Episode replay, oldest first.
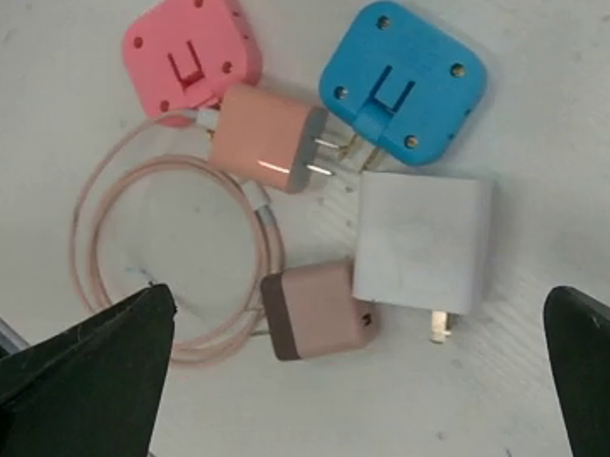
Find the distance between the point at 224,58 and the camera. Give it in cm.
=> Approximately 32.0 cm
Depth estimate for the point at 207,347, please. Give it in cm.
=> Approximately 35.6 cm
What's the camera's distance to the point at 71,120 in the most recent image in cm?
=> Approximately 38.2 cm
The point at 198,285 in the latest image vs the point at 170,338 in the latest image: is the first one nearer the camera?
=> No
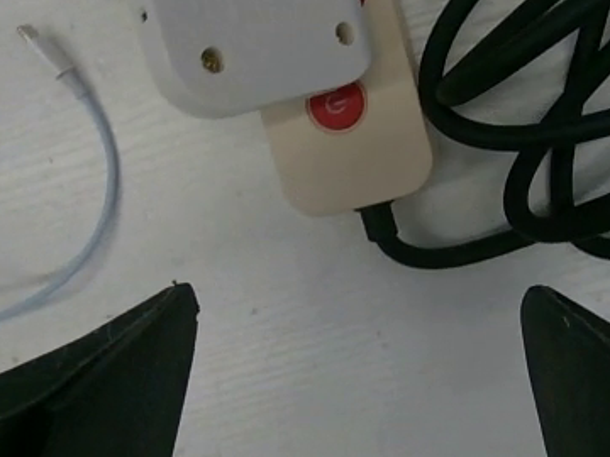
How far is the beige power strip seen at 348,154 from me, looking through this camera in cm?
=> Approximately 19.0 cm
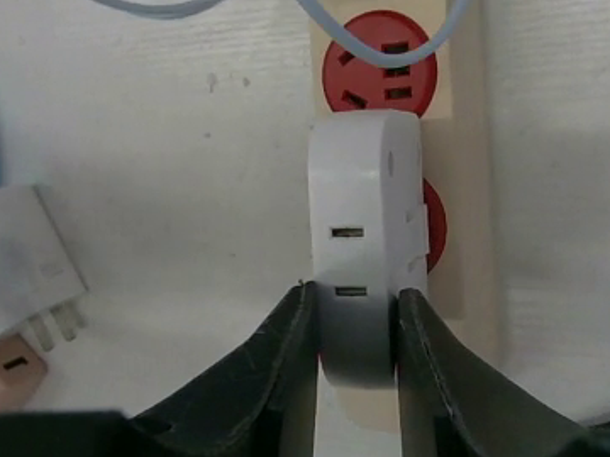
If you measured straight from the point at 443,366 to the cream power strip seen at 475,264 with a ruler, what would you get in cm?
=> Approximately 10.4 cm
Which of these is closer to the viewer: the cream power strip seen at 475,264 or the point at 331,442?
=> The point at 331,442
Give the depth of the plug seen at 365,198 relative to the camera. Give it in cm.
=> Approximately 13.8 cm
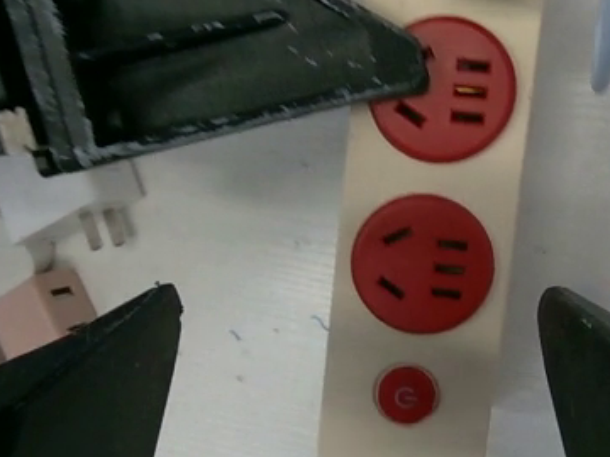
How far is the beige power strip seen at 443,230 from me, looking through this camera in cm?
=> Approximately 15.9 cm
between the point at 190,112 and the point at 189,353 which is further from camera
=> The point at 189,353
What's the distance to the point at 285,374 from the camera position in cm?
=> Approximately 26.4 cm
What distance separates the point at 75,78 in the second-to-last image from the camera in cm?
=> Approximately 28.8 cm
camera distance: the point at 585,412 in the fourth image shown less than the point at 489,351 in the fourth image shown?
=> Yes
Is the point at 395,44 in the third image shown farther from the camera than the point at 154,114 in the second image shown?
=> No
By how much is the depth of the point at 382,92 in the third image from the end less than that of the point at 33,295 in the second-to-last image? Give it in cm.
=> 9.9 cm
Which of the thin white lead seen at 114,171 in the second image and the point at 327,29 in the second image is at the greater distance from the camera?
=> The thin white lead seen at 114,171 in the second image
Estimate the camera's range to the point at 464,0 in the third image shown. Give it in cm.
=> Approximately 17.9 cm
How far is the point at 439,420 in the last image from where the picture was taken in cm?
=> Approximately 16.5 cm
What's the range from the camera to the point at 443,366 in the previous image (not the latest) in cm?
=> Approximately 9.5 cm
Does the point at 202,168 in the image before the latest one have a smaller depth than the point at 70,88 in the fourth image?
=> No
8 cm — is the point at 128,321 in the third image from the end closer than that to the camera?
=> No
